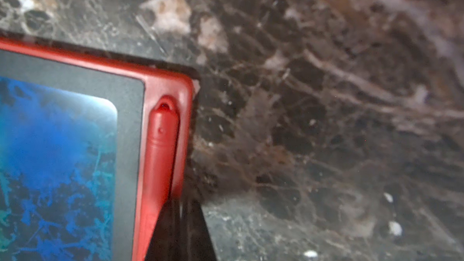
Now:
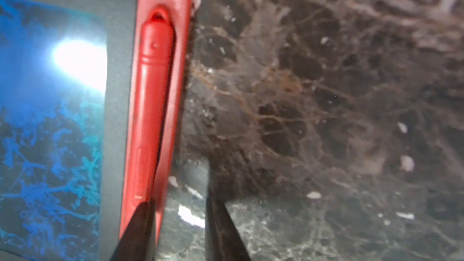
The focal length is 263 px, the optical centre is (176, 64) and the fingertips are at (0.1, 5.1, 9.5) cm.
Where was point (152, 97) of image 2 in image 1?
[160, 173]
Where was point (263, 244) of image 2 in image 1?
out of view
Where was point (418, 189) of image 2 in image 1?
[407, 251]
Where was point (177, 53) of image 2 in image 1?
[181, 136]
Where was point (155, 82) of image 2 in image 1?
[162, 160]
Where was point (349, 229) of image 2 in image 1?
out of view
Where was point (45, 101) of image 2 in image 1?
[61, 170]
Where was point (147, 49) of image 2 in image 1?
[155, 133]
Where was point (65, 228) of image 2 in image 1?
out of view
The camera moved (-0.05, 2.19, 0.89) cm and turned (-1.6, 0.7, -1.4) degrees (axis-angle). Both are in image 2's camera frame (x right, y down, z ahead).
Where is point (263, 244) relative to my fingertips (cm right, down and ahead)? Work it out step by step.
Same point in image 1: out of view, so can't triangulate
Estimated depth ≈ 10.2 cm
Right of the camera ≈ 3.4 cm
Down from the camera ≈ 6.5 cm
Offset = (right, down, depth) - fingertips = (3.4, 6.5, 10.2) - (0.1, 5.1, 9.5) = (3.3, 1.4, 0.7) cm
Would the fingertips close on that exact spot? maybe
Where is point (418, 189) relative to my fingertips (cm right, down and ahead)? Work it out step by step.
Same point in image 1: (407, 251)
Lens distortion: small, but non-square pixels can throw off triangulation
Estimated depth ≈ 8.2 cm
Right of the camera ≈ 7.6 cm
Down from the camera ≈ 3.6 cm
Offset = (right, down, depth) - fingertips = (7.6, 3.6, 8.2) - (0.1, 5.1, 9.5) = (7.5, -1.5, -1.3) cm
Would the fingertips close on that exact spot? no
